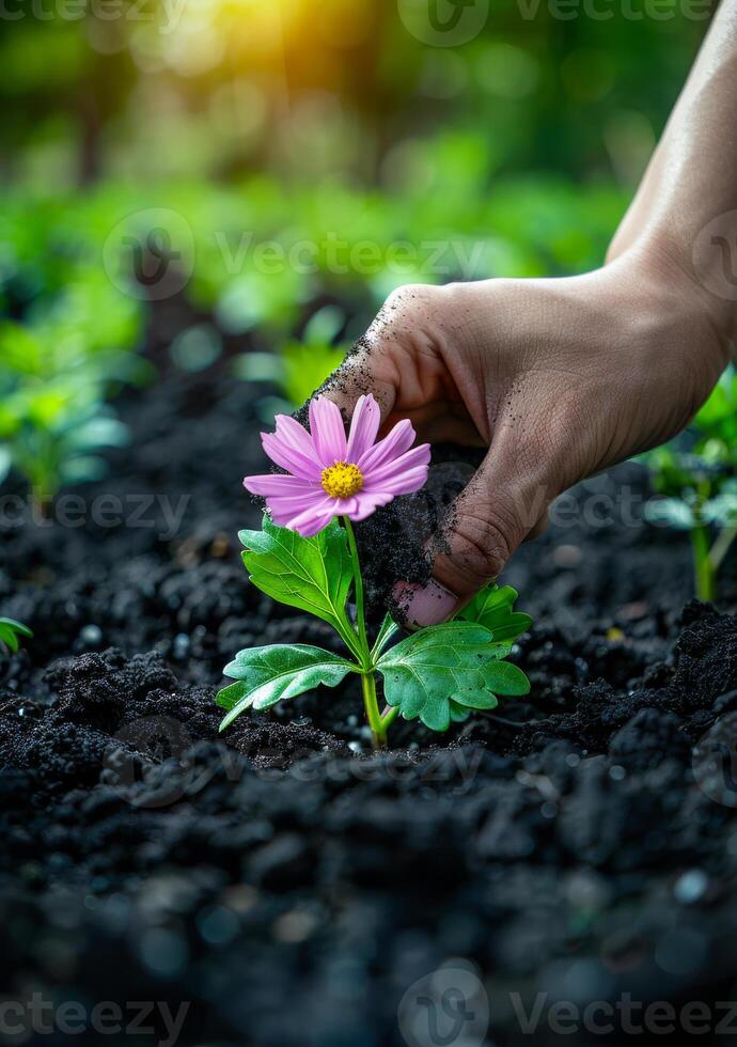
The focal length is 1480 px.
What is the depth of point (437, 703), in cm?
44.9
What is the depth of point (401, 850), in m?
0.37
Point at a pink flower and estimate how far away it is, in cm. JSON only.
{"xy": [338, 467], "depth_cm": 44.4}
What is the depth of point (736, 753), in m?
0.42
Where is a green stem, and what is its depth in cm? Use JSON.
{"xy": [364, 649], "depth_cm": 46.6}
